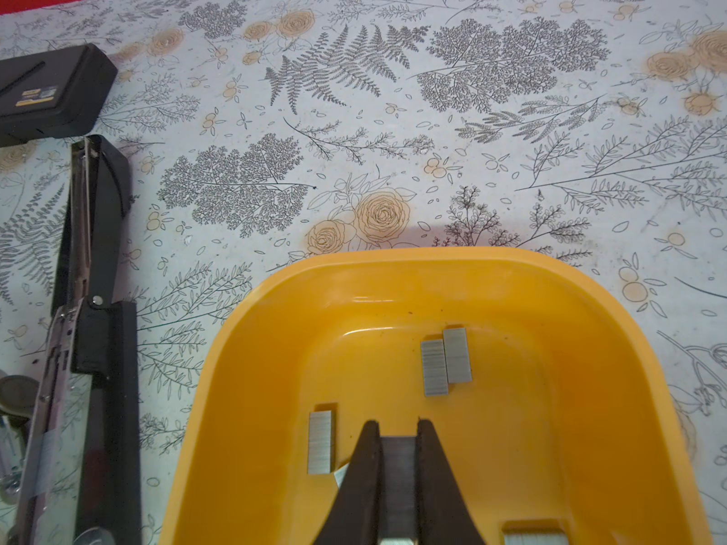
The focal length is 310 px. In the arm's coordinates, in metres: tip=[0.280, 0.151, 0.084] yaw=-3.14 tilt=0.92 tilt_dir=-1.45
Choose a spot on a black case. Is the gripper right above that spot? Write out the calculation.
Black case: at (39, 95)
Spot straight below the gripper: (395, 439)
Offset right in the picture ~ -0.331 m
Offset up in the picture ~ 0.254 m
Picture right, in the arm's axes = (cos(yaw), sin(yaw)) = (cos(-3.14), sin(-3.14)) = (-1.000, -0.002)
Picture up, in the arm's axes = (-sin(yaw), cos(yaw)) = (0.002, -1.000)
Move = offset right * picture right + offset up * picture up = -0.331 * (-1.000, -0.002) + 0.254 * (0.002, -1.000) = (0.332, -0.253) m
New position = tip + move = (0.280, 0.151) + (0.332, -0.253) = (0.612, -0.102) m
Length of the move = sqrt(0.332**2 + (-0.253)**2) = 0.417 m
Lined up (within 0.02 m)? 0.417 >= 0.02, so no
